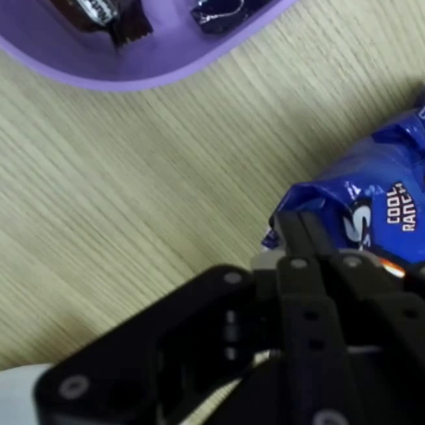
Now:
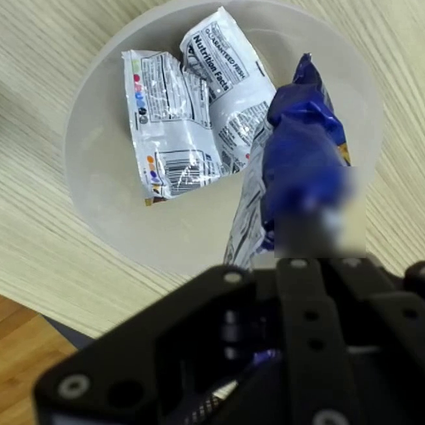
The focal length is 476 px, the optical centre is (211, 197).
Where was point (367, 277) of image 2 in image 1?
on the gripper
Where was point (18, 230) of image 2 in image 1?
out of view
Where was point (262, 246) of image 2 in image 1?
moved
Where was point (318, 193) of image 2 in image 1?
moved
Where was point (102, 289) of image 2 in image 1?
out of view
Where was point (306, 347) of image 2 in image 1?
on the gripper
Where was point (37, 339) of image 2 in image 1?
out of view
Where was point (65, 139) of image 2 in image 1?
out of view
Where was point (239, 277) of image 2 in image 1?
on the gripper
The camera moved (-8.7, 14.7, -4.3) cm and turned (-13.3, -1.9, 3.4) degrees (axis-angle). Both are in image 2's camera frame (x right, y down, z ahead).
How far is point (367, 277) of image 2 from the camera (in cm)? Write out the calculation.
In image 1: it moves with the camera, so can't triangulate
Depth by eye: about 12.2 cm
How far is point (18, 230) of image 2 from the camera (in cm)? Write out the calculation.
In image 1: out of view, so can't triangulate
Depth by eye: about 41.5 cm
